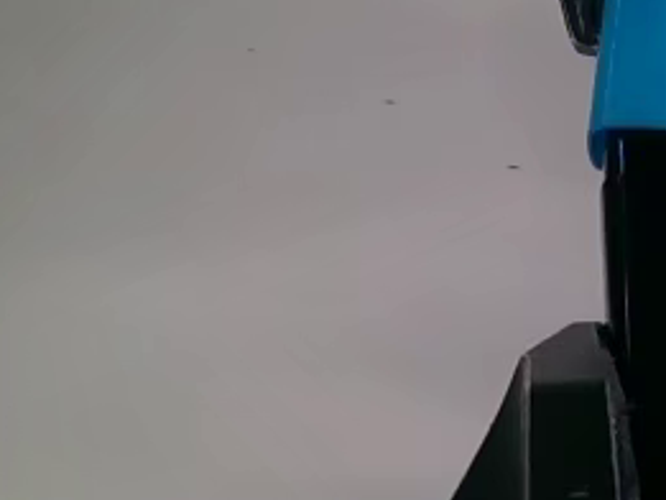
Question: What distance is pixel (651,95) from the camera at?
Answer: 0.100 m.

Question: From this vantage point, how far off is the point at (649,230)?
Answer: 0.092 m.

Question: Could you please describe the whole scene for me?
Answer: The photo shows a mostly empty, plain greyish surface with a few tiny dark marks on it. Along the right edge there are black and bright blue parts, which appear to belong to the gripper or its mount. No other distinct objects are in view.

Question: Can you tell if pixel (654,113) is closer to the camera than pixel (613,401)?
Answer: Nope.

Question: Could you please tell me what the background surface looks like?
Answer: It is a plain, light greyish surface with a few small dark marks.

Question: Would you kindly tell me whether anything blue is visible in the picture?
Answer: Yes, there is a bright blue part in the upper right corner.

